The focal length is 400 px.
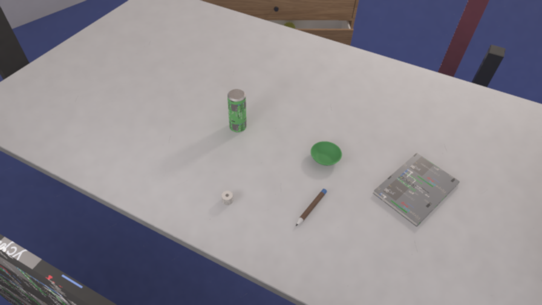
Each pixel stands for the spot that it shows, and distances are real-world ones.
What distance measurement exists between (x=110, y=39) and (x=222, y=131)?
0.674 meters

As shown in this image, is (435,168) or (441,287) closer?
(441,287)

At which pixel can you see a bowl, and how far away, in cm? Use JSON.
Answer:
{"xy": [326, 153], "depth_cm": 117.1}

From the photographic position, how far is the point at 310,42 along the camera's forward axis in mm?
1560

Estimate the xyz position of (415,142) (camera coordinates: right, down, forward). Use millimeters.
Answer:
(443, -31, 1218)

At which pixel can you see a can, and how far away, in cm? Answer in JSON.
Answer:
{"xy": [237, 110], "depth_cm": 114.8}

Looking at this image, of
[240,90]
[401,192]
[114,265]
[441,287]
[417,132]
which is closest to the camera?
[441,287]

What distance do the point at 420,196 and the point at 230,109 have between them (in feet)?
1.893

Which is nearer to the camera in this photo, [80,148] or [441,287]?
[441,287]

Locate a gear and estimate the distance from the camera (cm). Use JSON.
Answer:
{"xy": [227, 198], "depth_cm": 103.1}

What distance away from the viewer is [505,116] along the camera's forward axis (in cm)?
130.9

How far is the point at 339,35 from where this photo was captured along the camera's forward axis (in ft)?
7.298

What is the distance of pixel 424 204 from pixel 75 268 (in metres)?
1.630

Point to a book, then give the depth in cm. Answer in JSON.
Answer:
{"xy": [416, 189], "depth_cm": 108.4}

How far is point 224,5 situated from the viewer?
2.145 meters

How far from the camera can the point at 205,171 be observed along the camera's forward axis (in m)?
1.118

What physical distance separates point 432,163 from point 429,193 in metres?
0.111

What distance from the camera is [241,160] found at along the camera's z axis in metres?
1.150

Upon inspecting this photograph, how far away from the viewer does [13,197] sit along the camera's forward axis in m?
2.146

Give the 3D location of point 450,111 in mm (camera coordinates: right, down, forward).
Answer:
(594, -137, 1318)

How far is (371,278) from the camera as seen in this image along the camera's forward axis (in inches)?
36.38
